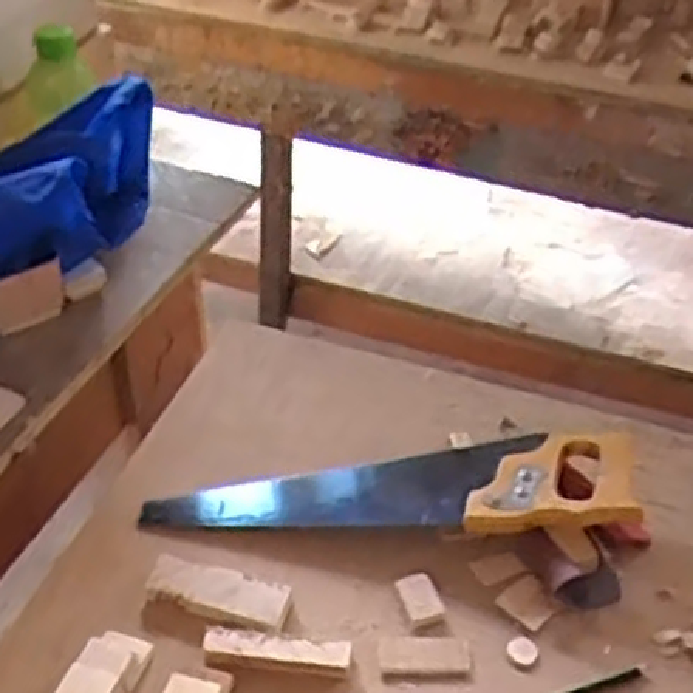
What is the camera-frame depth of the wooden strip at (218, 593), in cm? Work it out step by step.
Opposite edges: (148, 576), (289, 611)
Real span across the line of sight ≈ 11.2 cm
Span in the image = √((289 − 148)² + (611 − 576)²) = 145 px
Focal length ≈ 1030 px
Distance from the camera = focal length × real span / span in the image = 1030 × 11.2 / 145 = 79.6 cm
